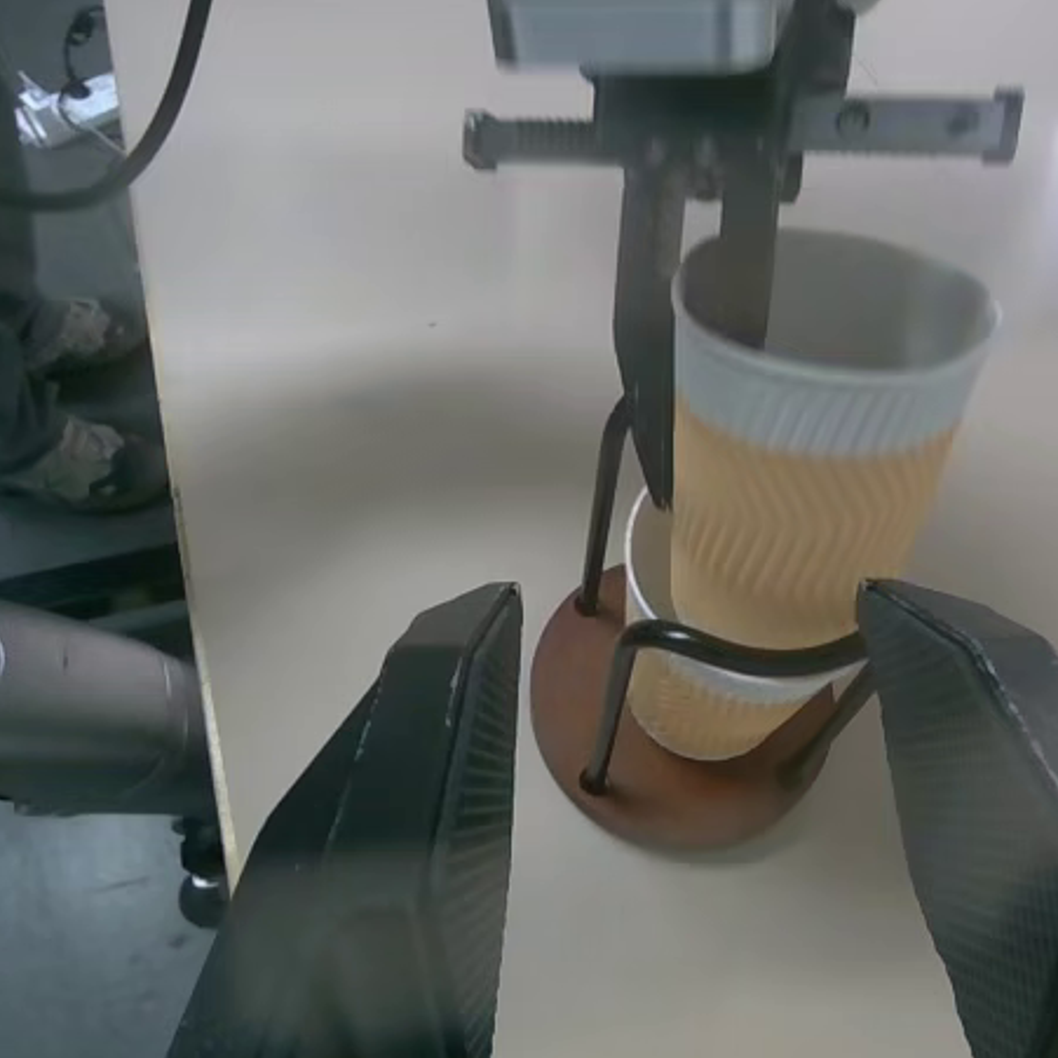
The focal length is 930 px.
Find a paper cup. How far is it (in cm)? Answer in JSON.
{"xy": [810, 442], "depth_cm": 17.5}
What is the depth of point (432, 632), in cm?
8.3
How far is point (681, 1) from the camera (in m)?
0.129
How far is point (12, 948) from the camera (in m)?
0.977
